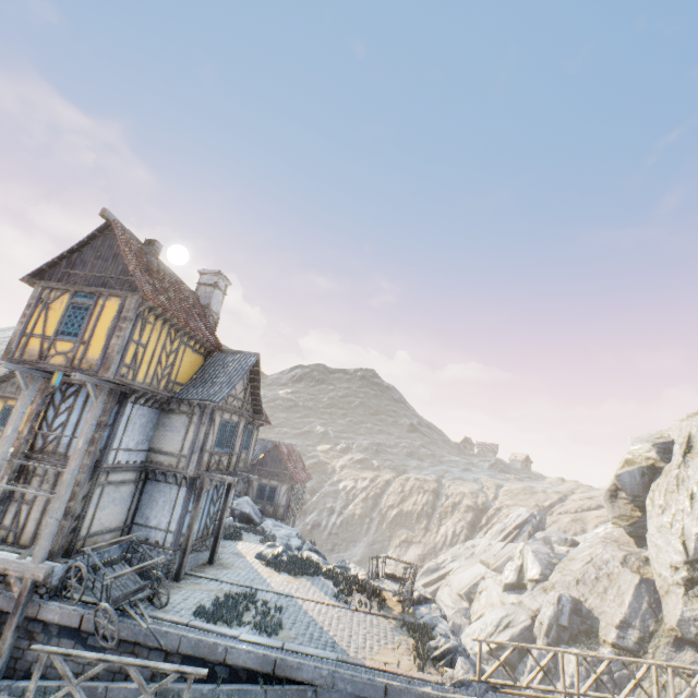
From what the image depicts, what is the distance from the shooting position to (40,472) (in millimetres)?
12625

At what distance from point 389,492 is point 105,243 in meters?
59.9

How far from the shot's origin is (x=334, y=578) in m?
16.5

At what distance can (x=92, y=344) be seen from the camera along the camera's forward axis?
472 inches

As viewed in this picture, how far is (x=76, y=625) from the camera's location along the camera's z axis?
10.4 m

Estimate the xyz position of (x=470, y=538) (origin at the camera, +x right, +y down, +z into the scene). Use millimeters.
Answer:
(17455, 27160, 50094)

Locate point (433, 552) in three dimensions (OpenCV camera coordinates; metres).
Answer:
(11.55, 27.79, 47.69)

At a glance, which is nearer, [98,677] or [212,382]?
[98,677]

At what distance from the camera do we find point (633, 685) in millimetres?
10320

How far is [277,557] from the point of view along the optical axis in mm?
18109

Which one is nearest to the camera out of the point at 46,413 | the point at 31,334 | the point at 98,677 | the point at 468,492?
the point at 98,677

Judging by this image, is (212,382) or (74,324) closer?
(74,324)

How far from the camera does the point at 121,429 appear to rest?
1333 centimetres

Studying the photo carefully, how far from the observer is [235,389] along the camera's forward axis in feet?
56.6

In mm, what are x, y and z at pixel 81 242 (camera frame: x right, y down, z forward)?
(-10093, -4009, 13156)

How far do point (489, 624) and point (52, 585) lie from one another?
31.7 metres

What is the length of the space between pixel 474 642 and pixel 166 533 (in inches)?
1071

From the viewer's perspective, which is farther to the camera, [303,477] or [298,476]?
[303,477]

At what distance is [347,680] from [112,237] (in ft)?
54.7

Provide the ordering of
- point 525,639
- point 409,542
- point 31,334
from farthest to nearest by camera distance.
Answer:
point 409,542, point 525,639, point 31,334

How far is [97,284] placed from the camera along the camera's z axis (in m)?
12.8

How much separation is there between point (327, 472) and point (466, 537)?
28658 mm

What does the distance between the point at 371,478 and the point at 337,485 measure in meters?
8.12
